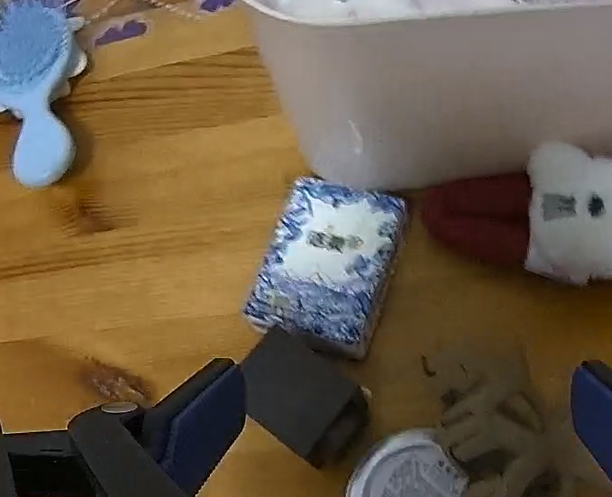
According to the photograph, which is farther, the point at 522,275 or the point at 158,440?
the point at 522,275

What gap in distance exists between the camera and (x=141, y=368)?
0.919ft

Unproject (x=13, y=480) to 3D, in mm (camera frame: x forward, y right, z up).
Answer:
(81, -40, -31)

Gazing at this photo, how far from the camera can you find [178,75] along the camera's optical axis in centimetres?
35.1

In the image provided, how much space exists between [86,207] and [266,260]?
0.109 meters

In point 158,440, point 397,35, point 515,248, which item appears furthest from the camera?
point 515,248

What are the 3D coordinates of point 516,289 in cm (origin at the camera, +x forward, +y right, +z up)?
(25.9, 8.3, -1.7)

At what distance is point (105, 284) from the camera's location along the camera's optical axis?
302mm

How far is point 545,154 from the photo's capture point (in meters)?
0.250

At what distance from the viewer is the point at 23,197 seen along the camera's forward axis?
34.0cm

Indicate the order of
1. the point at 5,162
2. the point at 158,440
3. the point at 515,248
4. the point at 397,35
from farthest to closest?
the point at 5,162
the point at 515,248
the point at 397,35
the point at 158,440

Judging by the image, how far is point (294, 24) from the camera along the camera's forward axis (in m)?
0.186

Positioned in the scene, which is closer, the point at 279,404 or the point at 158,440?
the point at 158,440

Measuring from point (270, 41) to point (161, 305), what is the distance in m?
0.134

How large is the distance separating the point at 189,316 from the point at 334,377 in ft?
0.262

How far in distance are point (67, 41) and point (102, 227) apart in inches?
4.73

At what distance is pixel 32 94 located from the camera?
1.125 feet

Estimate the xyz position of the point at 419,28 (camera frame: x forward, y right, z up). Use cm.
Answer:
(18.3, 3.1, 6.2)

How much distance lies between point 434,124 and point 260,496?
0.153 metres

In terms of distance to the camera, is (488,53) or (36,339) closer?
(488,53)

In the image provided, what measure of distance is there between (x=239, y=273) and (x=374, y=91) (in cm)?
10.8

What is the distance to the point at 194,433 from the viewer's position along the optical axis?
109 mm

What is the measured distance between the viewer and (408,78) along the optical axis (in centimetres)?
20.6
